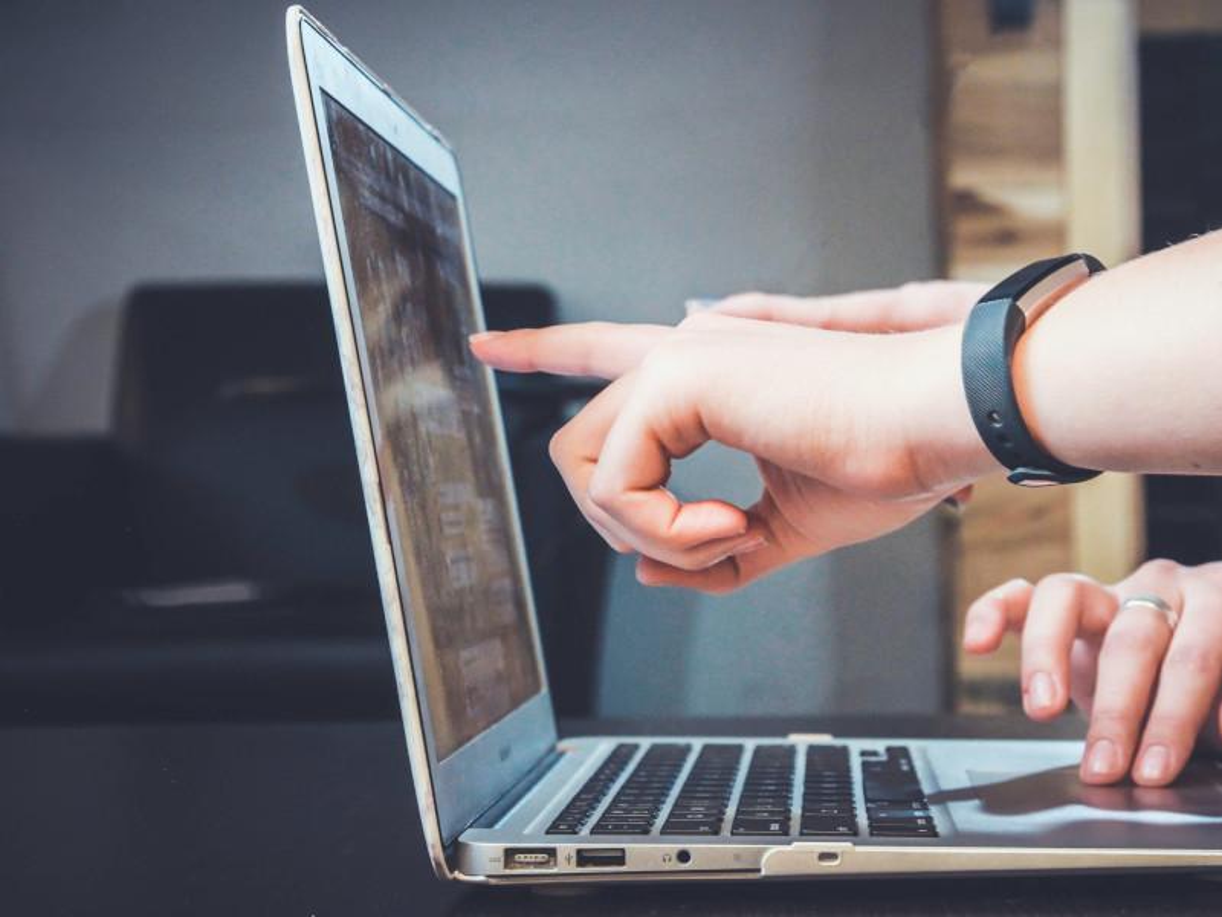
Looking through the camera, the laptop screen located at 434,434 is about 44.6 centimetres away.
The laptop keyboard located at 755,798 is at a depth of 41.7 centimetres.
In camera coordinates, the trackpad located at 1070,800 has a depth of 41.7 centimetres.
